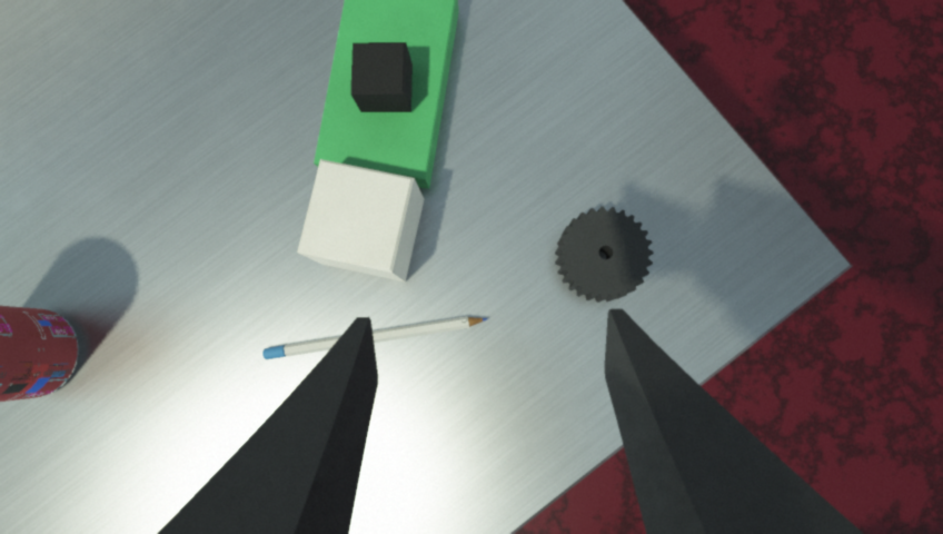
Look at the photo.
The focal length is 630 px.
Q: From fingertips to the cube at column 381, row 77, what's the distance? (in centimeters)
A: Close to 25.3 centimeters.
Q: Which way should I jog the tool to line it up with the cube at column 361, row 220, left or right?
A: For the cube at column 361, row 220, it's left.
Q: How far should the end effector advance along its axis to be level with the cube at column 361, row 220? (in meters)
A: About 0.204 meters.
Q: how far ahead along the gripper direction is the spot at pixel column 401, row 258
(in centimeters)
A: 21.1 centimeters along the approach axis.
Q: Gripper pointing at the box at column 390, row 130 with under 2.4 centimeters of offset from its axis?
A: No
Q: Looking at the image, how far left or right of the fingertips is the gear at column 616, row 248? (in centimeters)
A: 7.7 centimeters right or so.
